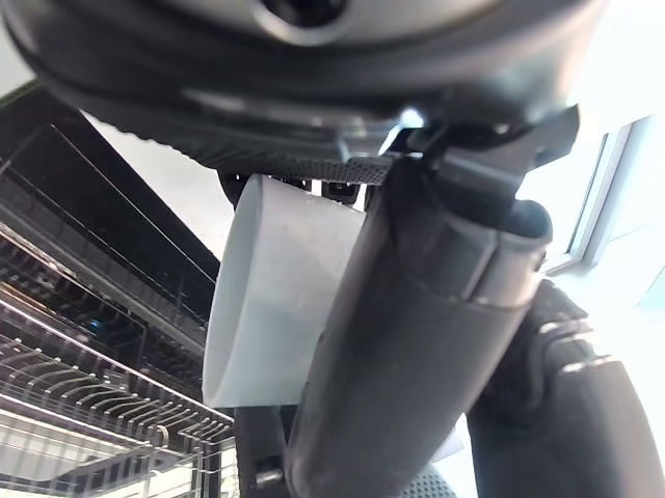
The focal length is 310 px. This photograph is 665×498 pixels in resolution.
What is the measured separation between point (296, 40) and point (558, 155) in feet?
0.17

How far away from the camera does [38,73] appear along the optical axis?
0.156ft

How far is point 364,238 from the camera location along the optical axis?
0.06 m

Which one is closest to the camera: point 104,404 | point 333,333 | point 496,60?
point 496,60

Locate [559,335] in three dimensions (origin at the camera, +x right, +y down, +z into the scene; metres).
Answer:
(0.052, 0.018, 0.076)

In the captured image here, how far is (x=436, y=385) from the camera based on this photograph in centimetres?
6.1

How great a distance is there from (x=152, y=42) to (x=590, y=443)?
4.23 inches

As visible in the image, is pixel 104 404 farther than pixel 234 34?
Yes

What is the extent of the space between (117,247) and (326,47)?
13.06 inches

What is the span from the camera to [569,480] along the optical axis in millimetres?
68

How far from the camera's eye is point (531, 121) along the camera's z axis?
4.9 cm

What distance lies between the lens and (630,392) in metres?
0.07

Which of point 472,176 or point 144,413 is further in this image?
point 144,413

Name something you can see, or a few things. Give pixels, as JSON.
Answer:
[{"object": "cup", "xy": [266, 301]}]

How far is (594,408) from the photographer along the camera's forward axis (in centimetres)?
6.9

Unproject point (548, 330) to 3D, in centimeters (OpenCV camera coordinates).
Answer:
(5.0, 1.7, 7.8)

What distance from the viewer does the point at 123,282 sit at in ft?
1.05

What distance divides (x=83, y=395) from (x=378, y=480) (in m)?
0.47
